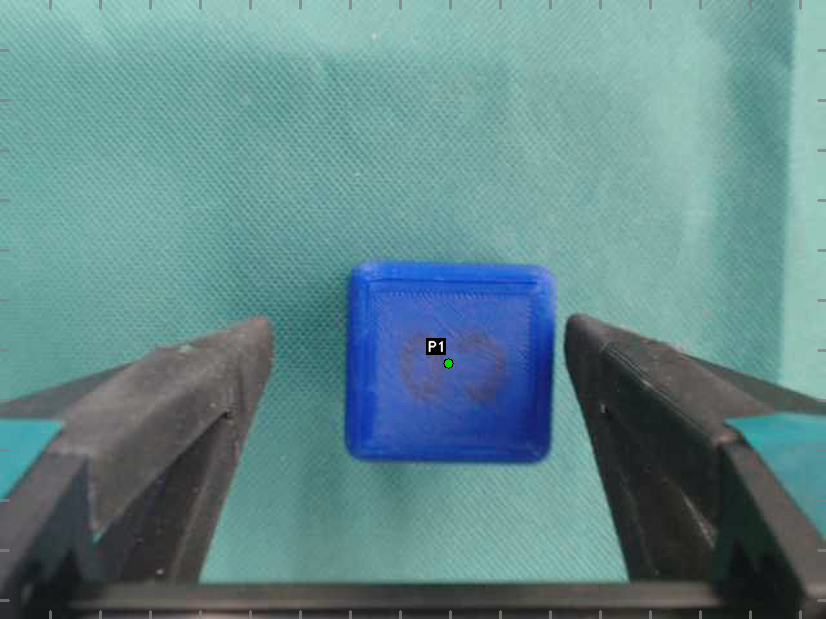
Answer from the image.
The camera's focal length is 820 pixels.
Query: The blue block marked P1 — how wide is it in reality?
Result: roughly 39 mm
